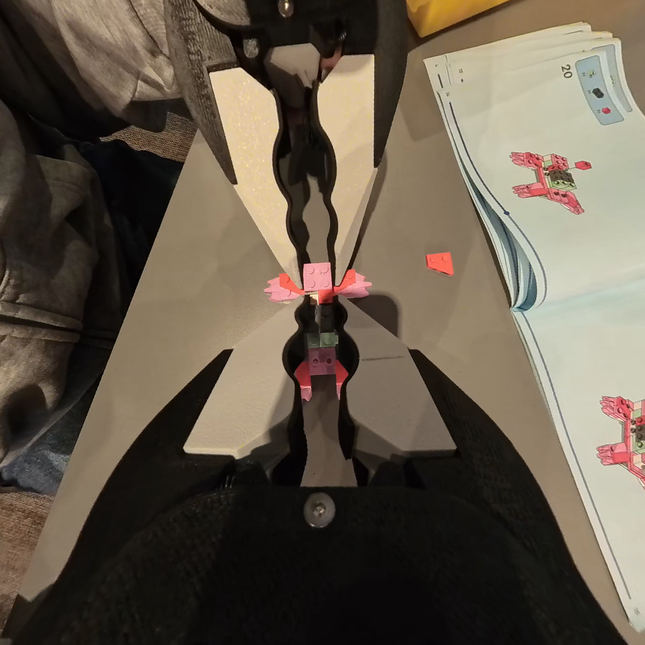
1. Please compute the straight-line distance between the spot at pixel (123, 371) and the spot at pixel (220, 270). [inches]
3.6 in
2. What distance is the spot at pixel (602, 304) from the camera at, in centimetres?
17.9 cm
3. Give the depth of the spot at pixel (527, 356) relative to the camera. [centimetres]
17.9 cm
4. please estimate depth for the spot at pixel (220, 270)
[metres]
0.184 m
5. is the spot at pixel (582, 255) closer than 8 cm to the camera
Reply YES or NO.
NO
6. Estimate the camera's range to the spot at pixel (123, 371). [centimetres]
17.7 cm
